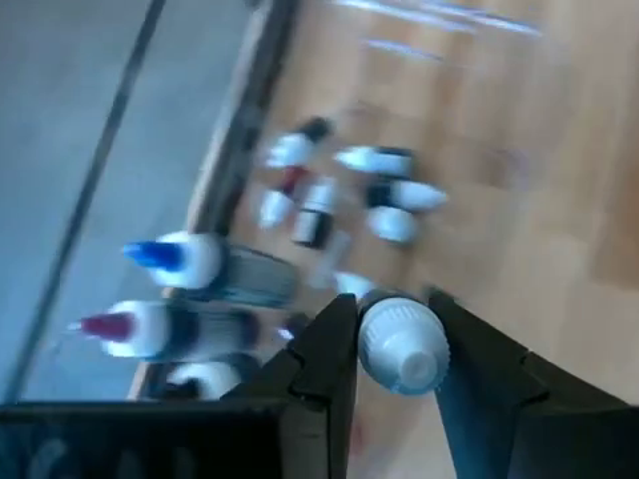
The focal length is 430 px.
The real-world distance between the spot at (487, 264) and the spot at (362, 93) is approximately 14.8 cm.
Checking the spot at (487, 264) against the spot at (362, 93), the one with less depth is the spot at (487, 264).
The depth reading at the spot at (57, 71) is 195.9 cm.
